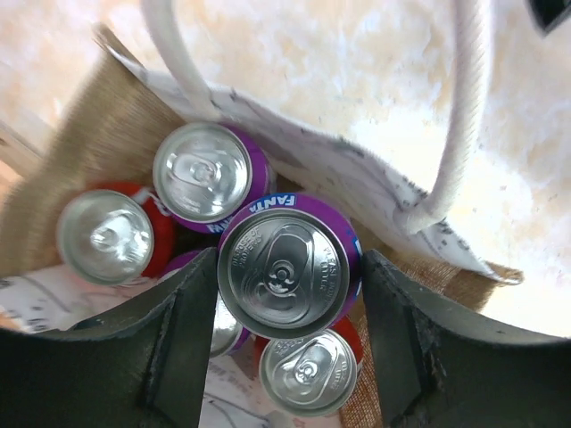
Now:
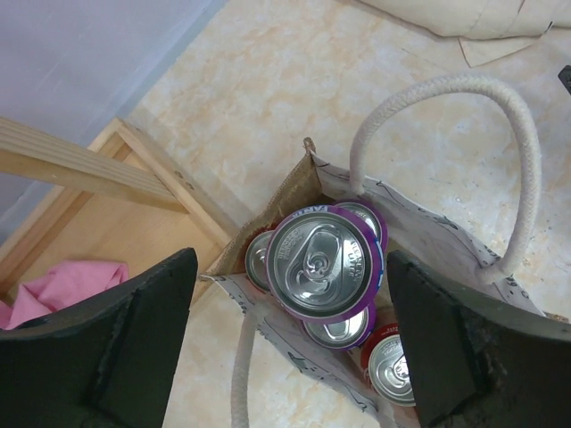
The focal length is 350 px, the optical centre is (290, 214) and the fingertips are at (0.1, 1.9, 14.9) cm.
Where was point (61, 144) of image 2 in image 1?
out of view
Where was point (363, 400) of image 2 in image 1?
[254, 421]
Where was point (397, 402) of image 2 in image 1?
[302, 413]
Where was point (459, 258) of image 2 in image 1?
[373, 198]
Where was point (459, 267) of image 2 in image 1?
[374, 210]
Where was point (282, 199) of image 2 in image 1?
[90, 139]
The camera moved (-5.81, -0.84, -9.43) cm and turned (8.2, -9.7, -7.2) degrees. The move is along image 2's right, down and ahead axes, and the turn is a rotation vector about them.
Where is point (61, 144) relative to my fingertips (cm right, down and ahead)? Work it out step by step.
Match in image 1: out of view, so can't triangulate
Depth by eye ≈ 26.5 cm
Right of the camera ≈ -17.6 cm
Down from the camera ≈ -5.4 cm
Offset = (right, down, depth) - fingertips = (-17.6, -5.4, 26.5) - (0.1, 1.9, 14.9) = (-17.7, -7.3, 11.6) cm
Is that point where the fingertips would close? no
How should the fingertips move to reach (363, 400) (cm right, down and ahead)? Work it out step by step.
Match in image 1: (254, 421)
Lens distortion: small
Corrected for the turn = (254, 421) rotated by (-8.2, 9.7, 7.2) degrees = (281, 490)
Parallax in y = 490 - 400 = 90 px
Pixels from centre = 490 - 214 = 276 px
Depth = (focal length * move down - pixels from centre * move ahead) / parallax = (350 * (-0.84) - 276 * (-9.43)) / 90 = (-294 - (-2602.68)) / 90 = 2308.68 / 90 = 25.7 cm
Right of the camera ≈ 5.5 cm
Down from the camera ≈ 13.9 cm
Offset = (right, down, depth) - fingertips = (5.5, 13.9, 25.7) - (0.1, 1.9, 14.9) = (5.4, 12.0, 10.8) cm
Is that point where the fingertips would close? no
